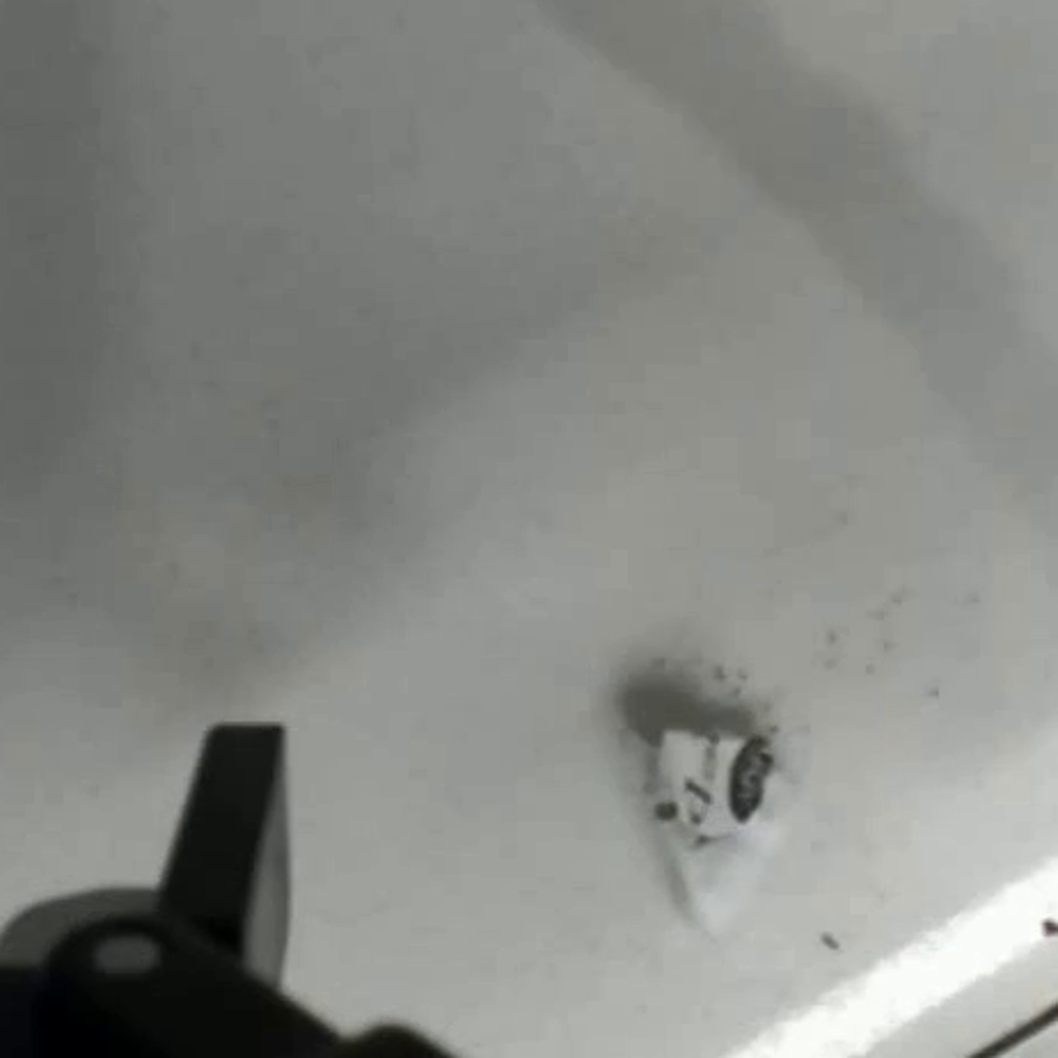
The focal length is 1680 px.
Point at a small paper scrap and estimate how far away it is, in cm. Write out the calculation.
Location: (717, 782)
Edges: (708, 928), (722, 733)
Size in the image = √((722 - 708)² + (928 - 733)²) = 196 px
Physical size ≈ 2.2 cm
Depth = focal length × physical size / size in the image = 1680 × 2.2 / 196 = 18.9 cm
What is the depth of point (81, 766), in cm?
17.9
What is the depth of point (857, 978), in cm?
18.7
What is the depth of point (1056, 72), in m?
0.172
